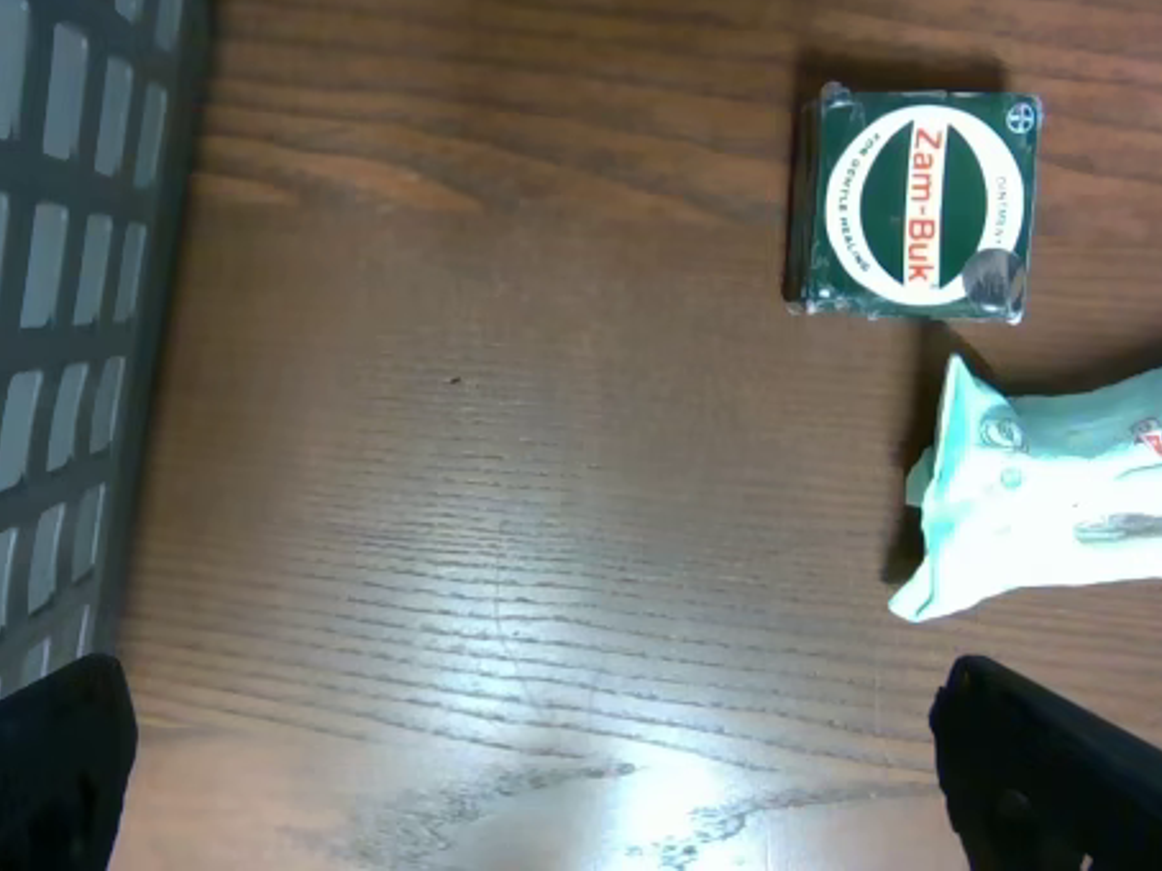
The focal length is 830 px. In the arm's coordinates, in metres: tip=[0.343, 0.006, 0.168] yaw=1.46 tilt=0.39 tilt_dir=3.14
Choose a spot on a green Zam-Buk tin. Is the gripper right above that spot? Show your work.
Green Zam-Buk tin: pixel (915, 180)
Going straight down, the gripper lands at: (545, 477)
Gap right in the picture ≈ 0.103 m
Gap up in the picture ≈ 0.090 m
Picture right, in the arm's axes = (cos(yaw), sin(yaw)) = (cos(1.46), sin(1.46)) = (0.111, 0.994)
Picture up, in the arm's axes = (-sin(yaw), cos(yaw)) = (-0.994, 0.111)
Move = gap right × picture right + gap up × picture up = 0.103 × (0.111, 0.994) + 0.090 × (-0.994, 0.111) = (-0.078, 0.112) m
New position = tip + move = (0.343, 0.006) + (-0.078, 0.112) = (0.265, 0.118) m
Length of the move = √((-0.078)² + 0.112²) = 0.136 m
Lined up (within 0.02 m)? 0.136 ≥ 0.02, so no
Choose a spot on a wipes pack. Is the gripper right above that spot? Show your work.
Wipes pack: pixel (1147, 477)
Going straight down, the gripper lands at: (545, 477)
Gap right in the picture ≈ 0.165 m
Gap up in the picture ≈ 0.009 m
Picture right, in the arm's axes = (cos(yaw), sin(yaw)) = (cos(1.46), sin(1.46)) = (0.111, 0.994)
Picture up, in the arm's axes = (-sin(yaw), cos(yaw)) = (-0.994, 0.111)
Move = gap right × picture right + gap up × picture up = 0.165 × (0.111, 0.994) + 0.009 × (-0.994, 0.111) = (0.009, 0.165) m
New position = tip + move = (0.343, 0.006) + (0.009, 0.165) = (0.352, 0.171) m
Length of the move = √(0.009² + 0.165²) = 0.165 m
Lined up (within 0.02 m)? 0.165 ≥ 0.02, so no
